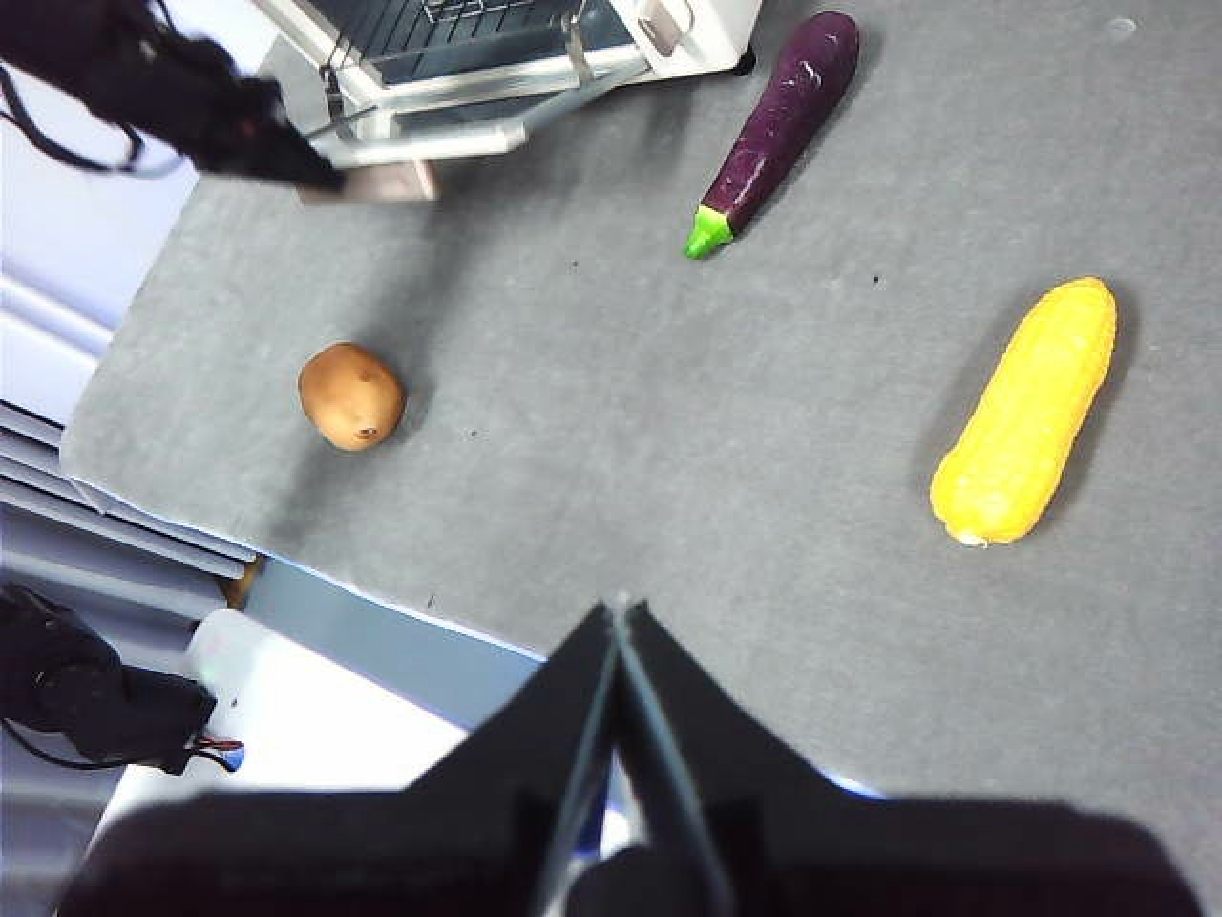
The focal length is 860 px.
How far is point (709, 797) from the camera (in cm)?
7.7
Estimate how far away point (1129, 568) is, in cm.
36.5
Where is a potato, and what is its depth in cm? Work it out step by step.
Pixel: (354, 400)
Opposite edges: (311, 358), (387, 434)
Size in the image = sqrt((387 - 311)**2 + (434 - 358)**2) = 107 px
Actual size ~ 7.9 cm
Depth = focal length * actual size / size in the image = 860 * 7.9 / 107 = 63.5 cm
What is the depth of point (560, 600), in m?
0.501
